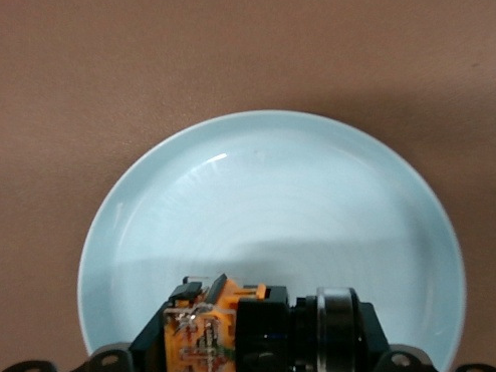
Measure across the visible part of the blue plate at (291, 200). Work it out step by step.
True size ≈ 17.1 cm
Edges: (91, 226), (457, 246)
Size in pixels = √((457 − 91)² + (246 − 226)²) = 367 px
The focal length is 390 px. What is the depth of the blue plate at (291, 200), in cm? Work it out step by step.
Distance = focal length × true size ÷ size in pixels = 390 × 17.1 ÷ 367 = 18.2 cm
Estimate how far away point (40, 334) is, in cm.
20.7
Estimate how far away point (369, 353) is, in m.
0.121
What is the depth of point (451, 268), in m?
0.187
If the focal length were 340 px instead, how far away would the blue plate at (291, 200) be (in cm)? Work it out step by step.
Distance = focal length × true size ÷ size in pixels = 340 × 17.1 ÷ 367 = 15.8 cm
